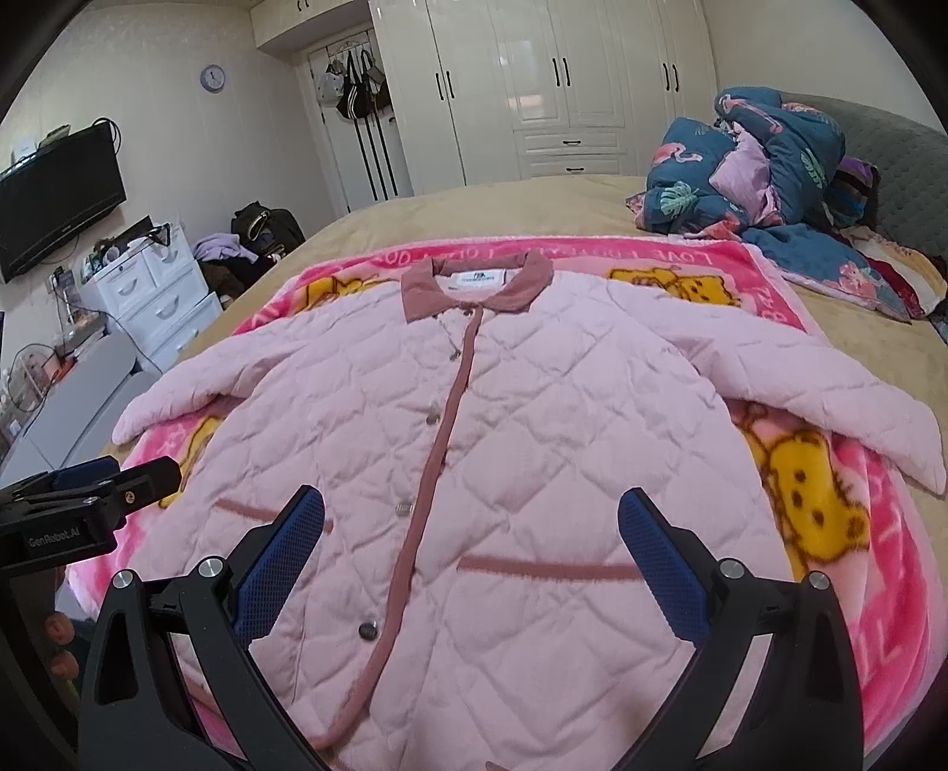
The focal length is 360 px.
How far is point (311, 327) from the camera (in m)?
0.52
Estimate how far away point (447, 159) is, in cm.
223.0
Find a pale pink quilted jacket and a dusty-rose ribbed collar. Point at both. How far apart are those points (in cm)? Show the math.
Pale pink quilted jacket: at (521, 646), depth ~ 16.7 cm
Dusty-rose ribbed collar: at (422, 298), depth ~ 51.3 cm
Difference in the image plane ~ 29.4 cm
Depth difference = 51.3 - 16.7 = 34.6 cm
Distance = sqrt(difference in the image plane**2 + depth difference**2) = sqrt(29.4**2 + 34.6**2) = 45.4 cm
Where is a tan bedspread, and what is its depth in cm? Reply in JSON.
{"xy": [584, 207], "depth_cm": 99.2}
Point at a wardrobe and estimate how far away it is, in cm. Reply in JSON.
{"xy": [502, 89], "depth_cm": 183.5}
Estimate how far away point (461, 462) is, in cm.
29.4
